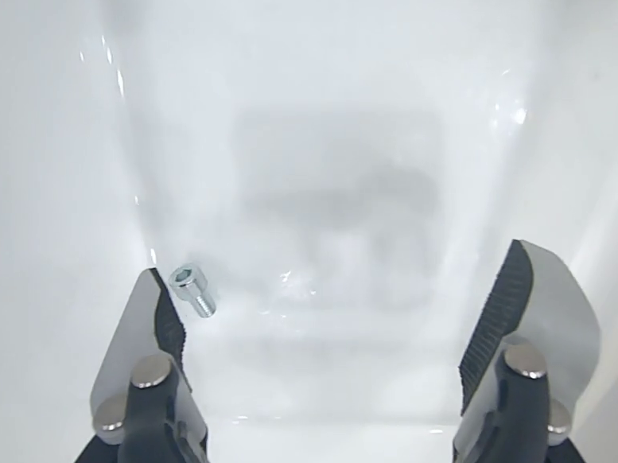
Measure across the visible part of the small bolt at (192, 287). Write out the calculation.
True size ≈ 2.4 cm
Edge pixels: (175, 268), (214, 313)
Size in pixels = √((214 − 175)² + (313 − 268)²) = 60 px
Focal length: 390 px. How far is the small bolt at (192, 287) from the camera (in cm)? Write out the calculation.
Distance from the camera = focal length × true size ÷ size in pixels = 390 × 2.4 ÷ 60 = 15.6 cm
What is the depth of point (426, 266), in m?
0.155
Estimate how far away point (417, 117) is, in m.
0.126
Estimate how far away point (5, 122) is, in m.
0.119
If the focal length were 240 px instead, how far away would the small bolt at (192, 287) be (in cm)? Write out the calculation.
Distance from the camera = focal length × true size ÷ size in pixels = 240 × 2.4 ÷ 60 = 9.6 cm
